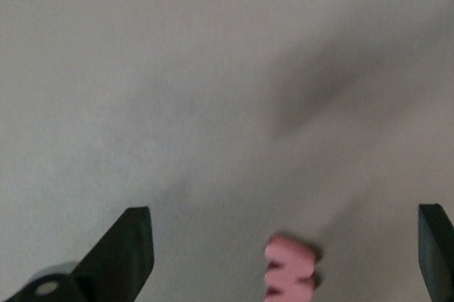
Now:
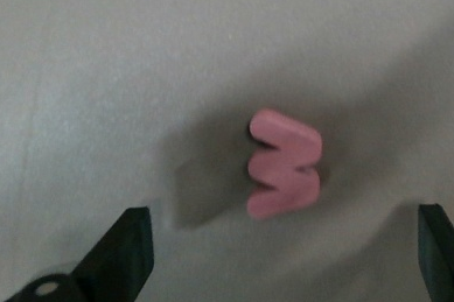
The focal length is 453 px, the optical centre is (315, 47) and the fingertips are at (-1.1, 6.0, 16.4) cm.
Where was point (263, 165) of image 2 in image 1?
[273, 278]
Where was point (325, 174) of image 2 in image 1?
[319, 279]
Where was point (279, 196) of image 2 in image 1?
[285, 298]
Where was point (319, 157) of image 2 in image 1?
[313, 270]
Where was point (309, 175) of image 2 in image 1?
[307, 283]
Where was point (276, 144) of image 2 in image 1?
[282, 263]
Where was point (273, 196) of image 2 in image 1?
[281, 298]
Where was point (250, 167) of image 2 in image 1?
[264, 279]
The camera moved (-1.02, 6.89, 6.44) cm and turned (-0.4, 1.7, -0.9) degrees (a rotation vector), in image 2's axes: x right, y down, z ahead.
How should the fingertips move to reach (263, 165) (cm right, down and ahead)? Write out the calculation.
Same point in image 1: (273, 278)
Lens distortion: small
With the camera's turn undone = (273, 278) rotated by (0.4, -1.7, 0.9) degrees = (256, 274)
Disparity in y = 274 - 165 = 109 px
Pixels from centre = 274 - 47 = 227 px
Depth = (focal length × move down - pixels from centre × move ahead) / disparity = (453 × 6.89 - 227 × 6.44) / 109 = (3121.17 - 1461.88) / 109 = 1659.29 / 109 = 15.2 cm
Right of the camera = (x - centre x) × depth / focal length = (263 - 315) × 15.2 / 453 = -1.7 cm
Down from the camera = (y - centre y) × depth / focal length = (165 - 47) × 15.2 / 453 = 4.0 cm
From the fingertips = (right, down, depth) - fingertips = (-1.7, 4.0, 15.2) - (-1.1, 6.0, 16.4) = (-0.6, -2.0, -1.2) cm
Between the fingers? no
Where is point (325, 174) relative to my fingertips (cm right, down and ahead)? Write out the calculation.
Same point in image 1: (319, 279)
Lens distortion: small
With the camera's turn undone = (319, 279) rotated by (0.4, -1.7, 0.9) degrees = (302, 275)
Disparity in y = 275 - 174 = 101 px
Pixels from centre = 275 - 47 = 228 px
Depth = (focal length × move down - pixels from centre × move ahead) / disparity = (453 × 6.89 - 228 × 6.44) / 101 = (3121.17 - 1468.32) / 101 = 1652.85 / 101 = 16.4 cm
Right of the camera = (x - centre x) × depth / focal length = (325 - 315) × 16.4 / 453 = 0.4 cm
Down from the camera = (y - centre y) × depth / focal length = (174 - 47) × 16.4 / 453 = 4.6 cm
From the fingertips = (right, down, depth) - fingertips = (0.4, 4.6, 16.4) - (-1.1, 6.0, 16.4) = (1.5, -1.4, 0.0) cm
Between the fingers? maybe
